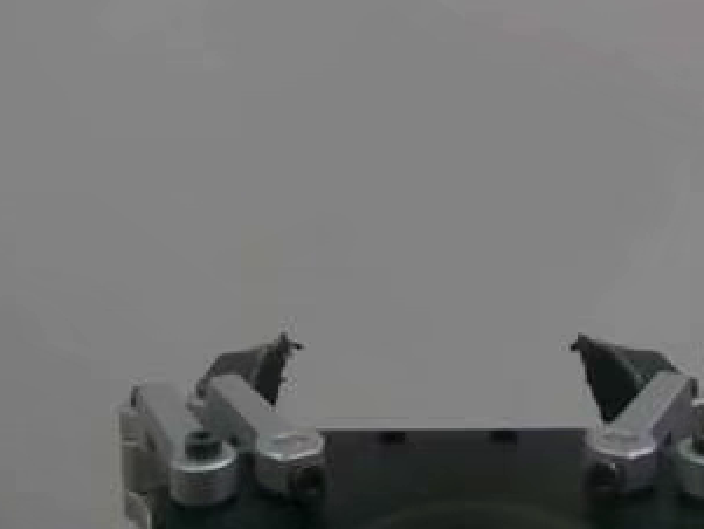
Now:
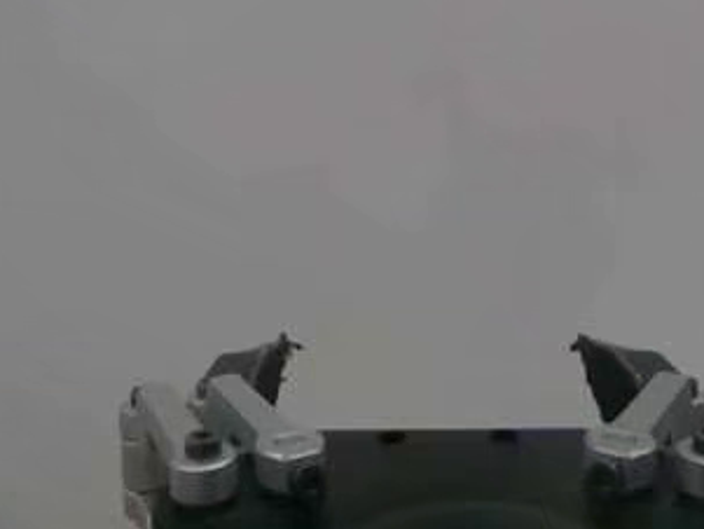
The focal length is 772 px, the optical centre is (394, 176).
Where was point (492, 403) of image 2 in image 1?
[450, 390]
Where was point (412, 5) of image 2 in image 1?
out of view
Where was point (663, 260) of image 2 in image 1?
[619, 255]
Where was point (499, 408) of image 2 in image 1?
[457, 395]
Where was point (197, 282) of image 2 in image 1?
[163, 266]
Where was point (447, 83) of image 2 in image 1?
[414, 76]
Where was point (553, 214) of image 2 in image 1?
[514, 207]
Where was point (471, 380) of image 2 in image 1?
[430, 367]
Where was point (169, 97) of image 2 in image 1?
[139, 83]
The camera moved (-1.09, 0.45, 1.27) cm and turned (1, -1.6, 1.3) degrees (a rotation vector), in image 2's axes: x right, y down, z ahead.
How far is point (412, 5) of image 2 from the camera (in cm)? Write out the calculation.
Match in image 1: out of view, so can't triangulate
Depth: about 63.0 cm
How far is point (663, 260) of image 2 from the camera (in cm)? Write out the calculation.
Match in image 1: (619, 255)
Lens distortion: small
Corrected for the turn = (619, 255) rotated by (-1, 1.6, -1.3) degrees = (645, 264)
Parallax in x = 645 - 663 = -18 px
Pixels from centre = 645 - 394 = 251 px
Depth = (focal length * move right - pixels from centre * move ahead) / parallax = (772 * (-1.09) - 251 * 1.27) / (-18) = (-841.48 - 318.77) / (-18) = -1160.25 / (-18) = 64.5 cm
